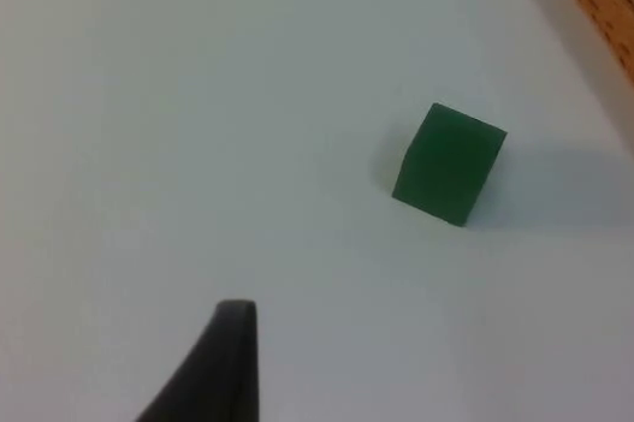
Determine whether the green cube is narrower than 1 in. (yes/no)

no

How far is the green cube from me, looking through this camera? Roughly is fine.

around 18 in

